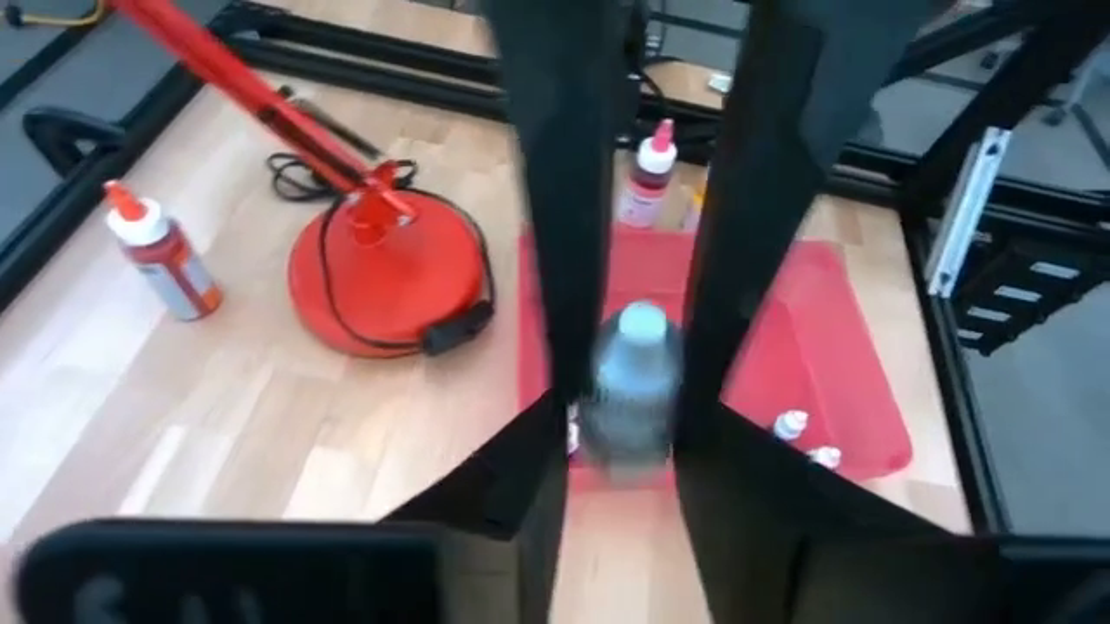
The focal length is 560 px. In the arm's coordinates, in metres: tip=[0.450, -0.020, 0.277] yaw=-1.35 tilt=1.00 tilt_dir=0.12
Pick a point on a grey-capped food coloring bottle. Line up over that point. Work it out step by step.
Grey-capped food coloring bottle: at (628, 385)
Going straight down, the gripper lands at: (611, 415)
Offset right in the picture ≈ -0.004 m
Offset up in the picture ≈ -0.008 m (as if seen from straight overhead; perspective puts the point's pixel above the landing spot)
Picture right, in the arm's axes = (cos(yaw), sin(yaw)) = (cos(-1.35), sin(-1.35)) = (0.219, -0.976)
Picture up, in the arm's axes = (-sin(yaw), cos(yaw)) = (0.976, 0.219)
Move = offset right × picture right + offset up × picture up = -0.004 × (0.219, -0.976) + (-0.008) × (0.976, 0.219) = (-0.009, 0.002) m
New position = tip + move = (0.450, -0.020) + (-0.009, 0.002) = (0.441, -0.018) m
Length of the move = √((-0.009)² + 0.002²) = 0.009 m
Lined up before moving (within 0.02 m)? 0.009 < 0.02, so yes
